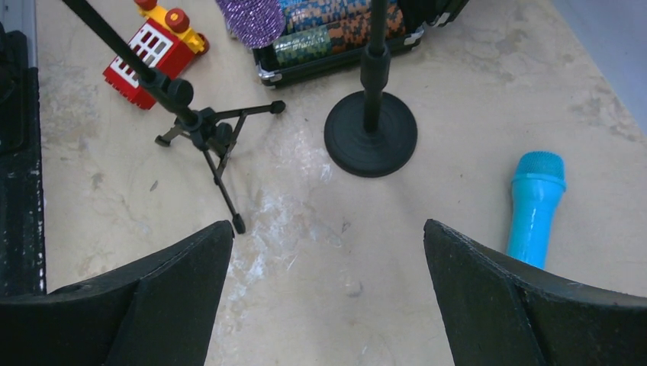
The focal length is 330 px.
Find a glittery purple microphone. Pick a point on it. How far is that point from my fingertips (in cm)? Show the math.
Where the fingertips would meet: at (325, 246), depth ~ 14.8 cm
Glittery purple microphone: at (255, 18), depth ~ 21.1 cm
Ahead = object depth - fingertip depth = 21.1 - 14.8 = 6.3 cm
Right of the fingertips ~ -4.6 cm
Down from the fingertips ~ -13.5 cm
Total distance = sqrt(ahead**2 + right**2 + down**2) = sqrt(6.3**2 + (-4.6)**2 + (-13.5)**2) = 15.6 cm
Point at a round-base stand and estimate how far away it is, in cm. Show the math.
Position in the image: (369, 154)
Edge pixels: (324, 134), (416, 134)
Size in pixels = 416 - 324 = 92 px
Real size ~ 10.6 cm
Depth = focal length * real size / size in pixels = 330 * 10.6 / 92 = 38.0 cm
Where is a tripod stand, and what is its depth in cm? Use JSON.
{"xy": [212, 135], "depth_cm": 32.6}
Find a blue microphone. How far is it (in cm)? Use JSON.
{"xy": [538, 181], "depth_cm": 32.2}
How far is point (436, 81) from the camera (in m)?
0.414
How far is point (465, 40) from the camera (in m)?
0.429
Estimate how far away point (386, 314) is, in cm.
33.7
